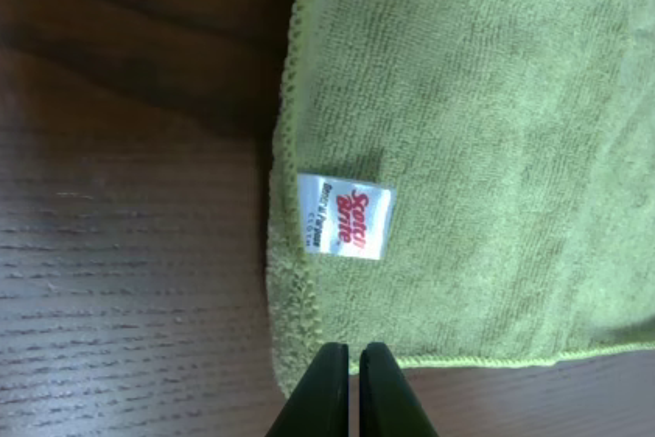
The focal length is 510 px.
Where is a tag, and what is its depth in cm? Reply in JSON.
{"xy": [344, 206], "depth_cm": 14.1}
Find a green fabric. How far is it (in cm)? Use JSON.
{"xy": [562, 70], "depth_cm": 17.0}
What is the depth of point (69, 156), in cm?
11.1
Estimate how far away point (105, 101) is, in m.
0.111
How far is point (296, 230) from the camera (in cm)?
13.3
